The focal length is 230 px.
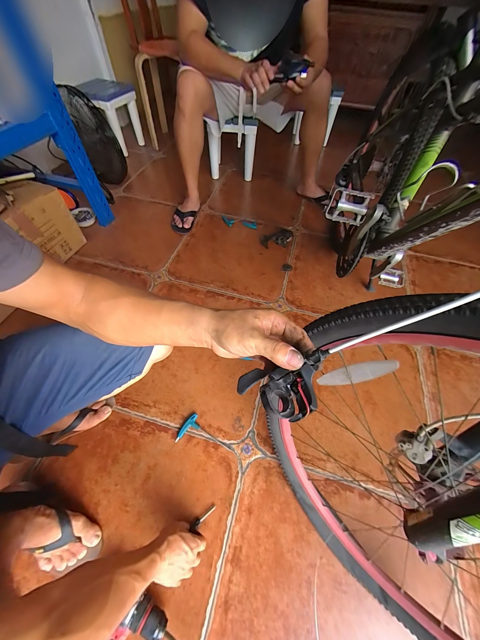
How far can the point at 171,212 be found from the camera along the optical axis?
3.620ft

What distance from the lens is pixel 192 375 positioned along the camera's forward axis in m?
0.711

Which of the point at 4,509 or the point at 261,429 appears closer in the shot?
the point at 4,509

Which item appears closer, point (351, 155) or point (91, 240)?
point (351, 155)

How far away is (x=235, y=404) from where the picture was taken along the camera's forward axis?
0.670 metres

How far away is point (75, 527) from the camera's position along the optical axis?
0.481m

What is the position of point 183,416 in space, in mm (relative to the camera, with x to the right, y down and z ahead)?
(-157, 269, 647)

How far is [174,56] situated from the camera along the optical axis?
1078 mm

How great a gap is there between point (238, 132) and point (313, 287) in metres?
0.822

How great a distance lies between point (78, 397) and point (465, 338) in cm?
55.7

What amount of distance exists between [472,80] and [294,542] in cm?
100.7

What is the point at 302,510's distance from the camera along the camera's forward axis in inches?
21.37

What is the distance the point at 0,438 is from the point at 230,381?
487 mm

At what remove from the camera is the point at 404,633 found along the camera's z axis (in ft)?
1.472

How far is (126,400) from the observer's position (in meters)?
0.660

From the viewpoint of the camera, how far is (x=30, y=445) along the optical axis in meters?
0.407

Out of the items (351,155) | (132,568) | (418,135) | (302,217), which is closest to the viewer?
(132,568)

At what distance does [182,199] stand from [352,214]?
1037 mm

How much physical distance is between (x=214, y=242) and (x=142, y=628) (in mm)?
1082

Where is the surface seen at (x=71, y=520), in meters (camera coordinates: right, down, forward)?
(-0.352, 0.419, 0.484)

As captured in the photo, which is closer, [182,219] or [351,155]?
[351,155]

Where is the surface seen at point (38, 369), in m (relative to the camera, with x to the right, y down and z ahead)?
(-0.338, 0.084, 0.390)

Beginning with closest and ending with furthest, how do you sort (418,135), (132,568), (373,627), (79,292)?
(79,292), (132,568), (373,627), (418,135)
